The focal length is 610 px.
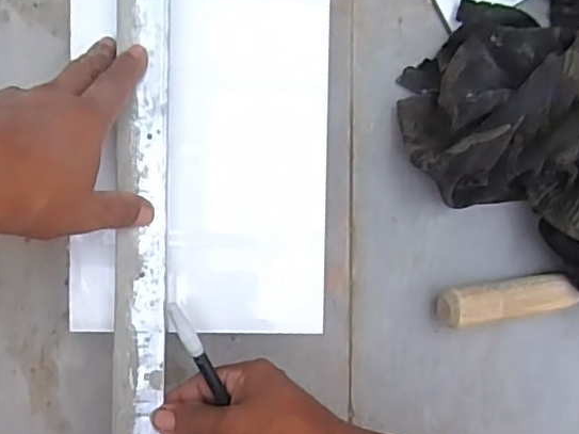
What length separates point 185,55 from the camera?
452mm

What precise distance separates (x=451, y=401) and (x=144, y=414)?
10.55 inches

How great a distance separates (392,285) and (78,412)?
10.93 inches

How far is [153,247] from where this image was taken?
411mm

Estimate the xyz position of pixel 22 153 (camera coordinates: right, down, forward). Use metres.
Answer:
(-0.137, -0.031, 0.315)

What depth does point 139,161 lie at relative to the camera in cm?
41.6

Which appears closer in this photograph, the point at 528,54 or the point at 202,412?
the point at 202,412

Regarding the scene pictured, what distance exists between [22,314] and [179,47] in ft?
0.761

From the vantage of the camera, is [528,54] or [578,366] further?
[578,366]

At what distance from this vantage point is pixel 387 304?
0.518 m

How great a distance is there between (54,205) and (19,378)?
0.206m

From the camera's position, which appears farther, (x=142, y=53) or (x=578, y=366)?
(x=578, y=366)

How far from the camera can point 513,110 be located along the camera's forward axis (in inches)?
17.58

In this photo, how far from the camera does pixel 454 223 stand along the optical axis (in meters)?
0.532

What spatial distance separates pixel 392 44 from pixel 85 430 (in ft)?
1.318

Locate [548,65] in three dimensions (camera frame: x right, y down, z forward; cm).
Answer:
(17.5, -10.0, 45.0)

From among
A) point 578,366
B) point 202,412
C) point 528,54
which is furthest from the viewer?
point 578,366

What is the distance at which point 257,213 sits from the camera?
1.466 ft

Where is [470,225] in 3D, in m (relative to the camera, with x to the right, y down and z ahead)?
(0.152, 0.010, 0.534)

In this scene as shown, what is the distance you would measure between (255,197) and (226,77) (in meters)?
0.088

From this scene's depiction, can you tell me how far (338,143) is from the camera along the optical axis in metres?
0.522

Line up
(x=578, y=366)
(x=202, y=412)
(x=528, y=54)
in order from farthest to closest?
(x=578, y=366), (x=528, y=54), (x=202, y=412)

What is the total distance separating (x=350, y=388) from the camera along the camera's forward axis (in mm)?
504
